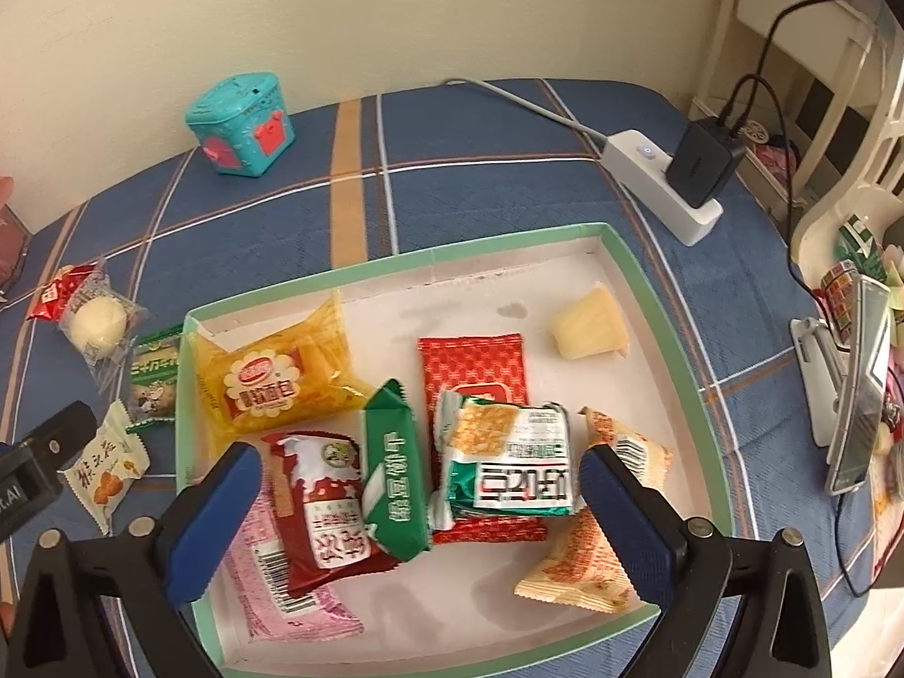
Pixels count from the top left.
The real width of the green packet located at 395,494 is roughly 0.026 metres.
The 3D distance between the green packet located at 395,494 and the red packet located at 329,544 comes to 0.039 metres.
